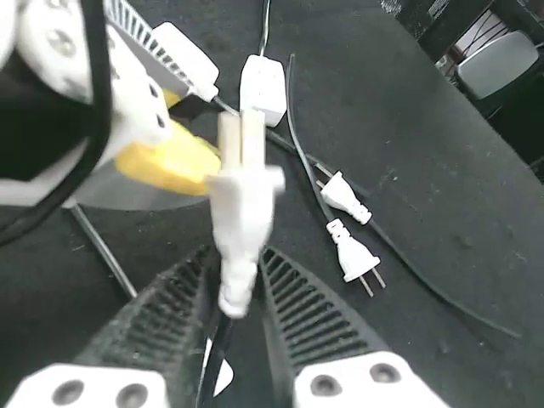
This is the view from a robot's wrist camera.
<question>Estimate how far from the lens the spot at pixel (258,53) is.</question>
<answer>31.4 cm.</answer>
<question>Estimate how far from the lens the spot at pixel (400,106) is.</question>
<answer>35.5 cm.</answer>
<question>Estimate how far from the lens the held plug at (241,195) is.</question>
<answer>9.7 cm.</answer>
<question>Estimate how far from the lens the spot at pixel (145,270) is.</question>
<answer>20.1 cm.</answer>
<question>Estimate how far from the lens the spot at pixel (354,135) is.</question>
<answer>31.3 cm.</answer>
<question>Estimate how far from the lens the spot at pixel (403,159) is.</question>
<answer>32.1 cm.</answer>
<question>How much distance separates the camera from the spot at pixel (138,393)?</question>
<answer>7.2 cm.</answer>
